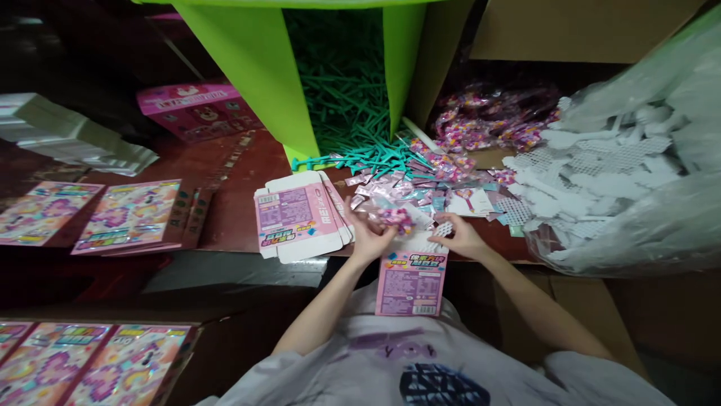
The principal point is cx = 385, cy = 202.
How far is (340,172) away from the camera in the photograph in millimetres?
504

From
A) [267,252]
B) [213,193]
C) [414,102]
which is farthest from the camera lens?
[414,102]

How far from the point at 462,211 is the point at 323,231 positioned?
1.096 ft

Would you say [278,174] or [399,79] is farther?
[278,174]

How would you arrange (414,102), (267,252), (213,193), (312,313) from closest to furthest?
(312,313) < (267,252) < (213,193) < (414,102)

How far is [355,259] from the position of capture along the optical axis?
293 millimetres

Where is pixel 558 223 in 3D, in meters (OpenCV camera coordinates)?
(0.425, 0.068, 0.438)

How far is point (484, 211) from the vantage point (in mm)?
442

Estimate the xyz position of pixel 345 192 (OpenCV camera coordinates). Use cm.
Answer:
(-10.6, -3.4, 47.9)

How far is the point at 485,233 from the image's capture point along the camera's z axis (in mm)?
451

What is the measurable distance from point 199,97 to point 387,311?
0.806 m

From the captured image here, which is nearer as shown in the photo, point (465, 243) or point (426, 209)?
point (465, 243)

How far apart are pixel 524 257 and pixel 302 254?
1.637 feet

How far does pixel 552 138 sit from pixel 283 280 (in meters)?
1.337

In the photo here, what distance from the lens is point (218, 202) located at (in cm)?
45.1

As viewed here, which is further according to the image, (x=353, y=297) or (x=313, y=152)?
(x=313, y=152)

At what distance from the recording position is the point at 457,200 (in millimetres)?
449

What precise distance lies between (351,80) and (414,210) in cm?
50.1

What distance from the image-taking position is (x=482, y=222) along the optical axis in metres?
0.454

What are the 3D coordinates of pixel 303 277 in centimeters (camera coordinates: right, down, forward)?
(-44.3, 54.2, 97.4)

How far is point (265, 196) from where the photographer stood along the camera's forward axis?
1.458ft

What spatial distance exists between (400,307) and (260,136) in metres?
0.723

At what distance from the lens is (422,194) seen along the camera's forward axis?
44.7 centimetres
